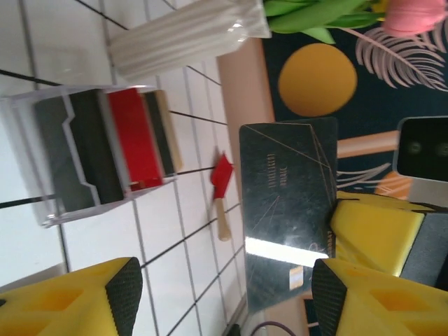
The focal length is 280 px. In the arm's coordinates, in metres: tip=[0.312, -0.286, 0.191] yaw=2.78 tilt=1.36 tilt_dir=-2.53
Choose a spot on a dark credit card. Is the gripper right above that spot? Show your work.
Dark credit card: at (287, 196)
Spot straight below the gripper: left of the picture
Offset right in the picture ≈ 0.026 m
Offset up in the picture ≈ 0.034 m
Picture right, in the arm's axes = (cos(yaw), sin(yaw)) = (cos(2.78), sin(2.78)) = (-0.935, 0.354)
Picture up, in the arm's axes = (-sin(yaw), cos(yaw)) = (-0.354, -0.935)
Move = offset right * picture right + offset up * picture up = 0.026 * (-0.935, 0.354) + 0.034 * (-0.354, -0.935) = (-0.036, -0.023) m
Target = tip + move = (0.312, -0.286) + (-0.036, -0.023) = (0.276, -0.309) m
Distance to move = sqrt((-0.036)^2 + (-0.023)^2) = 0.043 m
Lined up (within 0.02 m)? 0.043 >= 0.02, so no
